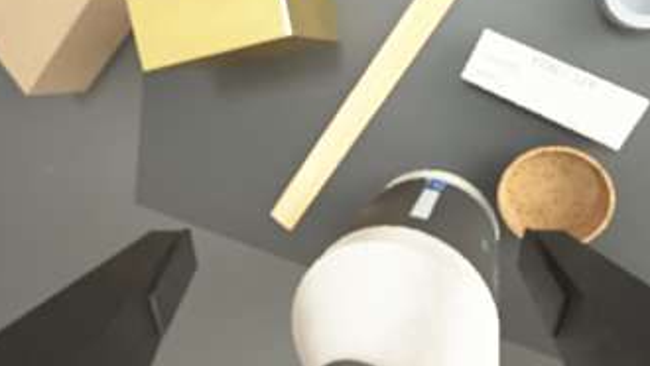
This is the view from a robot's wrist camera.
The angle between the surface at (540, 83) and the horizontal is 0 degrees.
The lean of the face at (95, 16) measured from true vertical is 0 degrees.
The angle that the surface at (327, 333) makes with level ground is 52 degrees.
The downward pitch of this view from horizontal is 63 degrees.
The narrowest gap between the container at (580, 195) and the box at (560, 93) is 7 millimetres.
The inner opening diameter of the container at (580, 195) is 45 millimetres.
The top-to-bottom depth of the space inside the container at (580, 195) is 15 millimetres.
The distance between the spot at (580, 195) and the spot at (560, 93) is 53 millimetres.
